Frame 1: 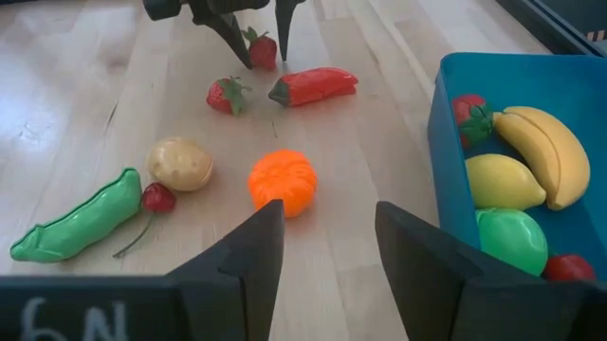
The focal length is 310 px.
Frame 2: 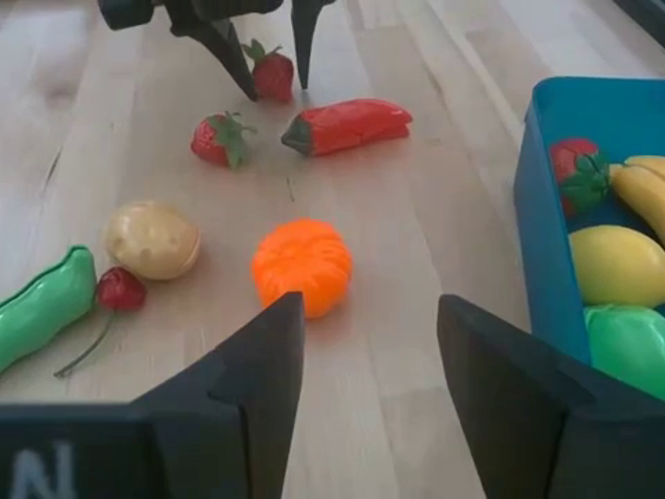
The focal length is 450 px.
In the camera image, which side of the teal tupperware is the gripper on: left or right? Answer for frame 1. Left
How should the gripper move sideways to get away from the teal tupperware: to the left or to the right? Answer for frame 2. Left
